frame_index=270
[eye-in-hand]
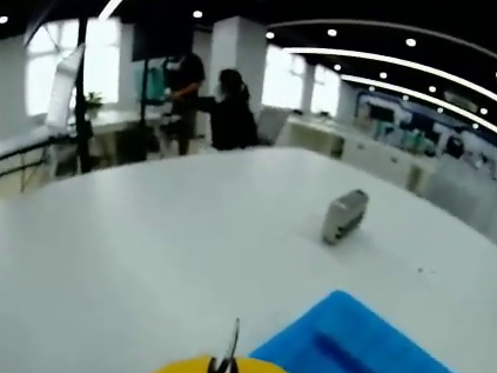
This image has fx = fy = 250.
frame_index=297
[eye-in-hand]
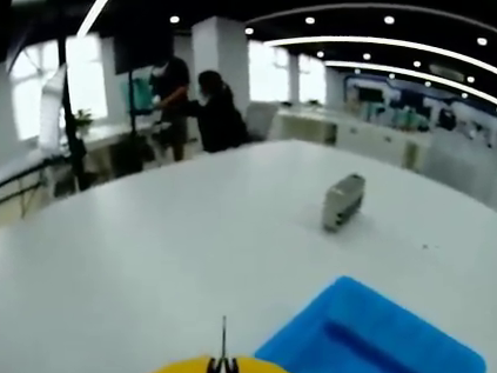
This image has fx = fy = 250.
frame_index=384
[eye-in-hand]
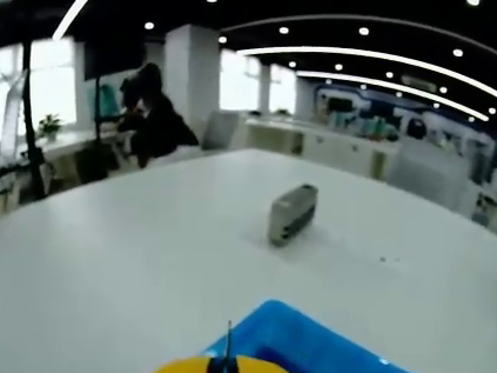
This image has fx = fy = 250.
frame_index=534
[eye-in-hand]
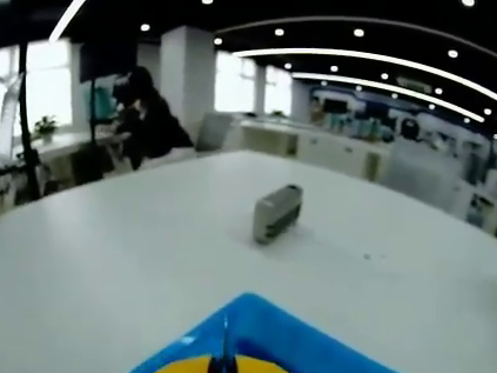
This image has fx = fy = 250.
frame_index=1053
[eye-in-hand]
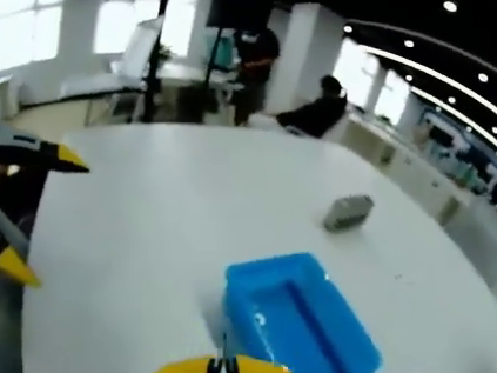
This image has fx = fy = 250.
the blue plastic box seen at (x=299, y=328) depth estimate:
26cm
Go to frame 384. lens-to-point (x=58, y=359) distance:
13cm
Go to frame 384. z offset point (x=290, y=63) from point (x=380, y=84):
98cm
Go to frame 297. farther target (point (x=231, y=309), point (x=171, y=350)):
Point (x=231, y=309)
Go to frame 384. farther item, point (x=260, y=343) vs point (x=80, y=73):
Point (x=80, y=73)
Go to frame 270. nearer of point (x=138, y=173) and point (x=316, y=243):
Point (x=316, y=243)
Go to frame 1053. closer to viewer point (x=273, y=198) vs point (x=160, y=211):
Point (x=160, y=211)
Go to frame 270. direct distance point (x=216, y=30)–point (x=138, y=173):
386cm
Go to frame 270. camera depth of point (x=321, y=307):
18cm
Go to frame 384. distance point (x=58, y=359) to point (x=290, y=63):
639cm
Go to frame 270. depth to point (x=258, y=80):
389cm
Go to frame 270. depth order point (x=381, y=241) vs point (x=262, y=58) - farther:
Point (x=262, y=58)
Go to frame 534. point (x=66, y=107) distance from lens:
313cm
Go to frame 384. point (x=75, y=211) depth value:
44cm
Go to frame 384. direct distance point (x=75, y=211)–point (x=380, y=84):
574cm
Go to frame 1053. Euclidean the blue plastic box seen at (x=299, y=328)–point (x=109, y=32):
460cm
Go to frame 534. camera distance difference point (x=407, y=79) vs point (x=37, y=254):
359cm
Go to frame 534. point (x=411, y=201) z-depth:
71cm
